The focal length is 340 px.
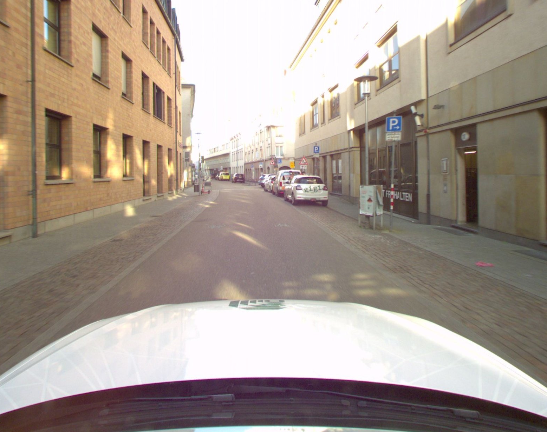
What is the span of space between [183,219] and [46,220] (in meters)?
4.31

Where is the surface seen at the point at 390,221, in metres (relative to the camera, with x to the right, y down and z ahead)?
(3.81, 0.14, 11.66)

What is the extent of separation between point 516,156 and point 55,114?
1218 cm

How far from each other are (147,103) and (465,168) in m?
16.5

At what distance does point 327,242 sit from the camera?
7.70m

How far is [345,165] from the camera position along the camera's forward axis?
66.7 ft

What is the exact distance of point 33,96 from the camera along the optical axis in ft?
26.3

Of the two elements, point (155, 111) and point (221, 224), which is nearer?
point (221, 224)

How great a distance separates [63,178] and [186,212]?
4.99m

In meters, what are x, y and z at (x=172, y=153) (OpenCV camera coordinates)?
(-7.81, -4.75, 25.19)

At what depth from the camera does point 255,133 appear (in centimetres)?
5505

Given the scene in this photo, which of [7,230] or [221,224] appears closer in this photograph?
[7,230]

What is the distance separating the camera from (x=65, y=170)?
1052cm

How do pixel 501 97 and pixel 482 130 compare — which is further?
pixel 482 130

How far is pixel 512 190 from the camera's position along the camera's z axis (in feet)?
25.2

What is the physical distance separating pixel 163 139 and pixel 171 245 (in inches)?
659

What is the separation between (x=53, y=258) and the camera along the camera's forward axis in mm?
6701

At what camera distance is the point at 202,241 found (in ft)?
25.8

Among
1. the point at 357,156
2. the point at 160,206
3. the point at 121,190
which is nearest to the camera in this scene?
the point at 121,190

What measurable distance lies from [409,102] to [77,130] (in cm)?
1145

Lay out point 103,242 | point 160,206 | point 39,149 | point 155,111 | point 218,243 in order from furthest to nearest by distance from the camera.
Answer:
point 155,111 → point 160,206 → point 39,149 → point 103,242 → point 218,243

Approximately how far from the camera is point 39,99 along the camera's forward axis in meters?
8.61

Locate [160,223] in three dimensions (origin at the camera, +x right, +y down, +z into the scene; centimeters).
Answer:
(-377, 23, 1117)
